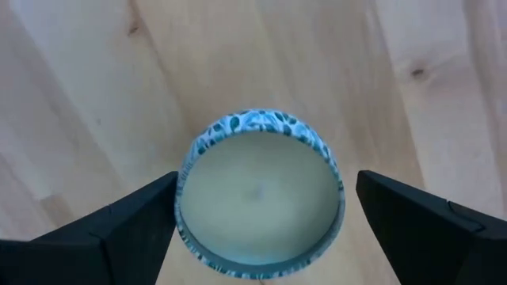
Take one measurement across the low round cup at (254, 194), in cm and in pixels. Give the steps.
Actual size ≈ 6.3 cm
Edges: (176, 194), (344, 194)
Size in the image = 344 - 176 = 168 px
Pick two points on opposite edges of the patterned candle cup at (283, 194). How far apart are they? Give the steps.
Actual size ≈ 6.3 cm
Edges: (176, 194), (343, 194)
Size in the image = 343 - 176 = 167 px
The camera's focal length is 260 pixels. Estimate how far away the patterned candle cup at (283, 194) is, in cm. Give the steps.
Distance = focal length · actual size / size in the image = 260 · 6.3 / 167 = 9.8 cm
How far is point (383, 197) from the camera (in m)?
0.090
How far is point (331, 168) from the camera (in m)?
0.096
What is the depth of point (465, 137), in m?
0.119
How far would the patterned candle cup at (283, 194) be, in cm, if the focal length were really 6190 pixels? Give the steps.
Distance = focal length · actual size / size in the image = 6190 · 6.3 / 167 = 233.5 cm
